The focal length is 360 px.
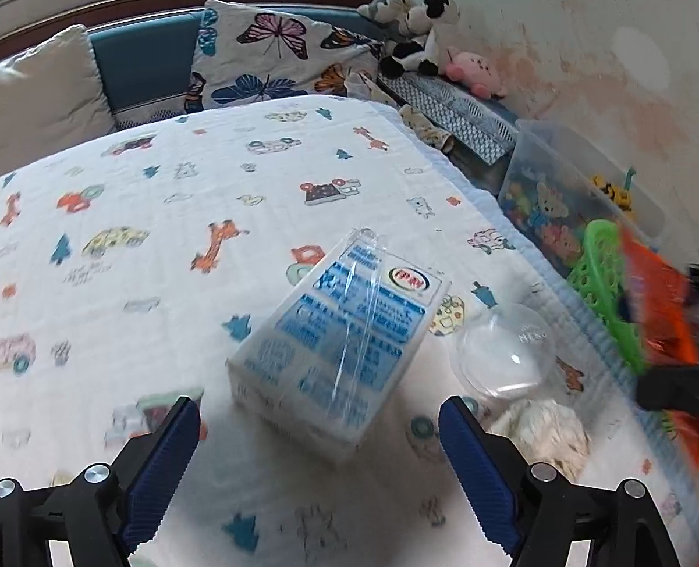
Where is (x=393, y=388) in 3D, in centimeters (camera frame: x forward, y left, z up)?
(14.3, -1.8, -4.3)

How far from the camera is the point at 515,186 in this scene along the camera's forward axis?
0.825m

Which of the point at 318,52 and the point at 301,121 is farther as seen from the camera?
the point at 318,52

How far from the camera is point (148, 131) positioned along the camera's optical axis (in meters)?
0.321

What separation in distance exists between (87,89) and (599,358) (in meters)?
1.118

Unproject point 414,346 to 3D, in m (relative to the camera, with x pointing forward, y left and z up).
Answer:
(0.158, -0.030, -0.028)

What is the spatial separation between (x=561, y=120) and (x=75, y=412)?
123.0 centimetres

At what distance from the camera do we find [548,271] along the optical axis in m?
0.283

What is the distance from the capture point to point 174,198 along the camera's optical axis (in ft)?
0.832

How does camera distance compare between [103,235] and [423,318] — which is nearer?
[423,318]

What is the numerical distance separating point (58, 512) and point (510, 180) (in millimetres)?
977

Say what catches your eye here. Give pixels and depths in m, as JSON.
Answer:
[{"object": "white bedspread", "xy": [85, 284], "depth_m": 0.188}, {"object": "white-and-blue carton", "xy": [341, 342], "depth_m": 0.151}]

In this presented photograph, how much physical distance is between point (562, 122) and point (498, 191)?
0.339 m

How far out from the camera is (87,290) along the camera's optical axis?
18.5 cm

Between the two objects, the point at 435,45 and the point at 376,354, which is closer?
the point at 376,354

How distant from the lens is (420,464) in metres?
0.162

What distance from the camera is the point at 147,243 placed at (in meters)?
0.219

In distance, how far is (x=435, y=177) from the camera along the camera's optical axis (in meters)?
0.341
